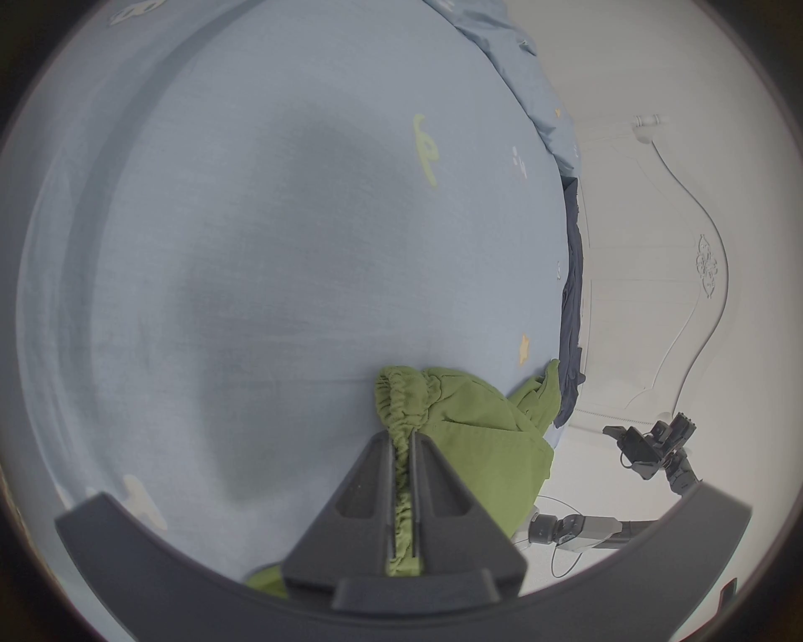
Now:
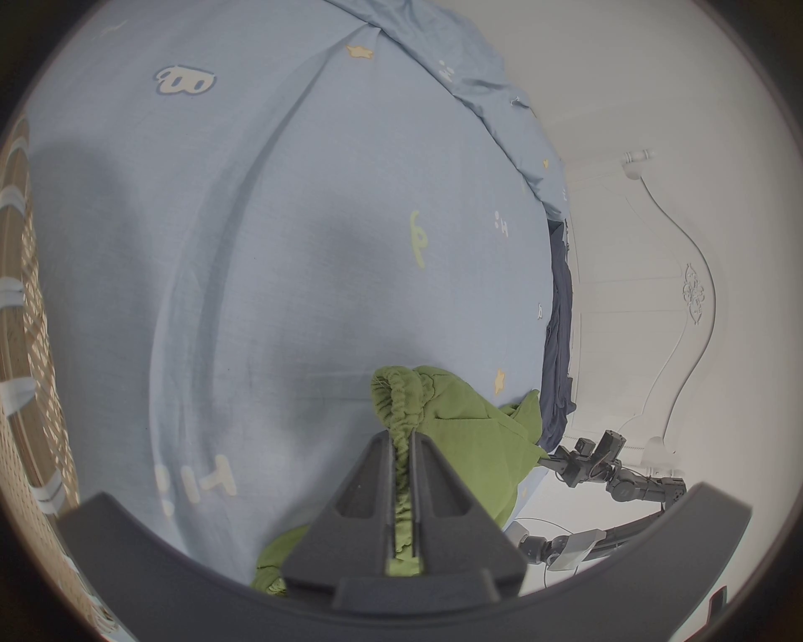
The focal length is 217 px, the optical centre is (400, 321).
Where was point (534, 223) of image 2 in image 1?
[549, 175]
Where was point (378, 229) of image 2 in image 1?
[366, 122]
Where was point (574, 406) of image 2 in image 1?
[583, 378]
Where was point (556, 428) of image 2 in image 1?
[568, 400]
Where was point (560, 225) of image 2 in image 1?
[573, 181]
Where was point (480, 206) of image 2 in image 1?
[496, 136]
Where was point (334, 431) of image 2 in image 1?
[303, 434]
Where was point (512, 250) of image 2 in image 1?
[531, 195]
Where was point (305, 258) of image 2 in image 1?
[244, 145]
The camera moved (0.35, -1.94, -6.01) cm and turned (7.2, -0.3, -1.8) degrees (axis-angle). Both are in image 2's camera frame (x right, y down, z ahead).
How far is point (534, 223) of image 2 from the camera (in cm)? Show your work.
Same point in image 1: (549, 175)
Lens distortion: too large to triangulate
Depth by eye ≈ 44.2 cm
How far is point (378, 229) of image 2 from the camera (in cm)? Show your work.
Same point in image 1: (366, 122)
Lens distortion: too large to triangulate
Depth by eye ≈ 15.6 cm
